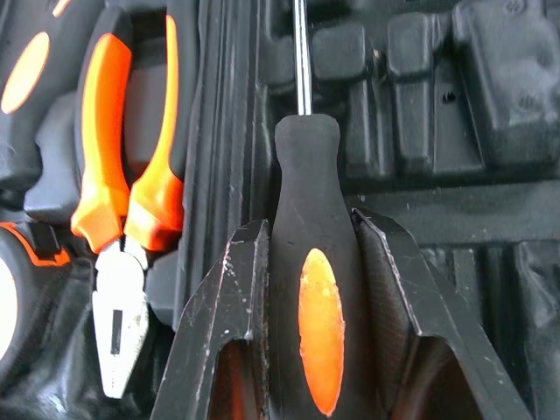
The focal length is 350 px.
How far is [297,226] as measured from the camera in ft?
0.271

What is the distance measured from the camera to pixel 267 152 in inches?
4.33

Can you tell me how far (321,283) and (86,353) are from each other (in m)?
0.087

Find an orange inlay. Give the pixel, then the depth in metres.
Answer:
(318,290), 0.075 metres

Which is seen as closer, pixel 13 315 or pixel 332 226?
pixel 332 226

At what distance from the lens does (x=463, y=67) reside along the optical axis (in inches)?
3.85

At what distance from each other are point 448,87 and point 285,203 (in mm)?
60

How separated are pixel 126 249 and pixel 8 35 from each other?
0.145m

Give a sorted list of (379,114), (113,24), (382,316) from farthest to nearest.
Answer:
(113,24), (379,114), (382,316)

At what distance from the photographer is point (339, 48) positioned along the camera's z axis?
0.107 metres

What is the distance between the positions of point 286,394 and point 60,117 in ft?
0.461

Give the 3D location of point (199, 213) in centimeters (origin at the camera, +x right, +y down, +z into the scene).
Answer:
(-2.5, 0.1, 10.4)

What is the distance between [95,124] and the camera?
0.421 feet

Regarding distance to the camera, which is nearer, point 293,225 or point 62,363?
point 293,225

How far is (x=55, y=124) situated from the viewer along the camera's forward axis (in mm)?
142

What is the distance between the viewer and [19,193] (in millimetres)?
149

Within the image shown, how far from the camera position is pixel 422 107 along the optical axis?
98mm

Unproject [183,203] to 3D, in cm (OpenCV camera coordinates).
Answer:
(-3.1, -0.2, 10.8)
